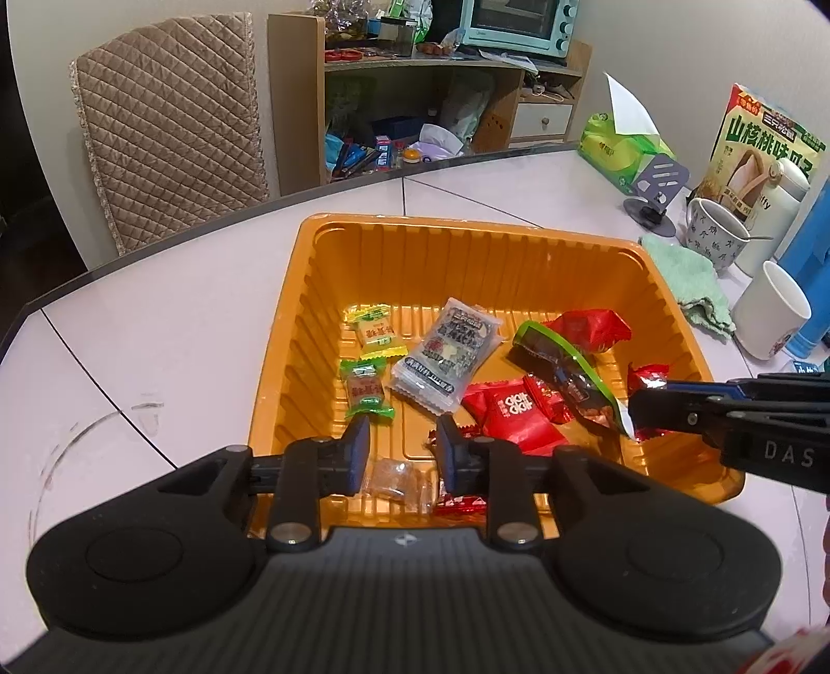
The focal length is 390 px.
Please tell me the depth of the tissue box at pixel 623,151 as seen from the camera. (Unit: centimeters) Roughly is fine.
47 centimeters.

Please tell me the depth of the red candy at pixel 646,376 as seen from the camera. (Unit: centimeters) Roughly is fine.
16 centimeters.

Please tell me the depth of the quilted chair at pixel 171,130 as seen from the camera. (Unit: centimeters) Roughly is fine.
68 centimeters.

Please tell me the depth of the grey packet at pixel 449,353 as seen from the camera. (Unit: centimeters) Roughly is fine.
25 centimeters.

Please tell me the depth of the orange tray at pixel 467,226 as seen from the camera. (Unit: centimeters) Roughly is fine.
27 centimeters.

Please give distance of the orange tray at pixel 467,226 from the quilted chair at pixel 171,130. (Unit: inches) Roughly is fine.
They're about 32 inches apart.

